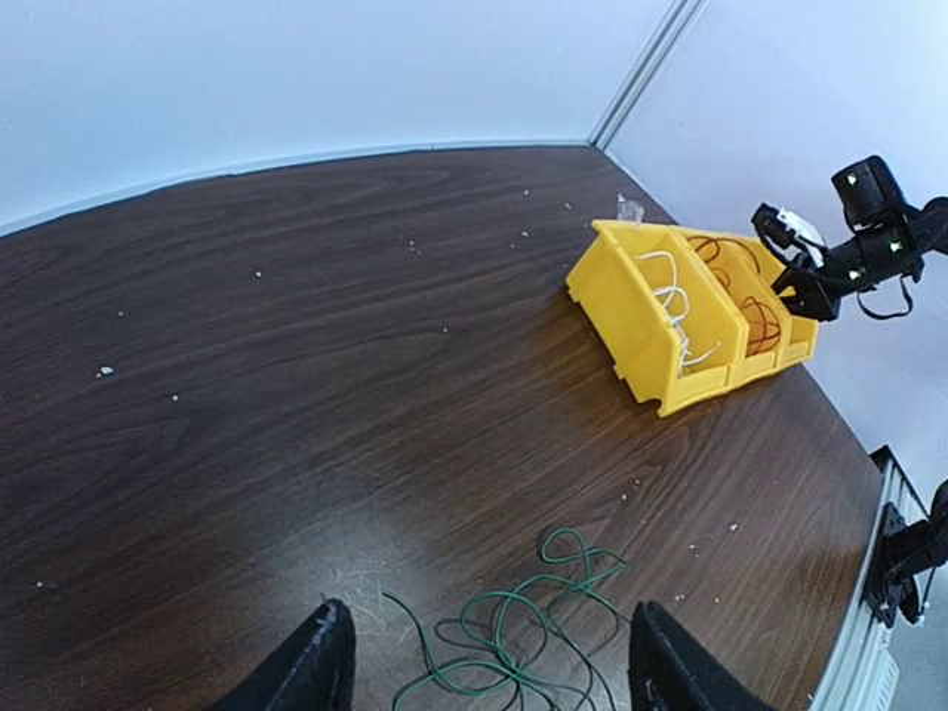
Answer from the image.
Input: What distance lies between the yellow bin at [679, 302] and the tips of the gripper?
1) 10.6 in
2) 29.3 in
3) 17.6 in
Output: 3
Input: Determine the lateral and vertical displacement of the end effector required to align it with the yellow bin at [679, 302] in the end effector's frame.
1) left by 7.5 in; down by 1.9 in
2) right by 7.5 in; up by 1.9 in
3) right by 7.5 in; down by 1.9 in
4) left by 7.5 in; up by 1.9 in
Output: 3
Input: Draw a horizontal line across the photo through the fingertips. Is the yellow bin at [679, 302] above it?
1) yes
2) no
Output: 1
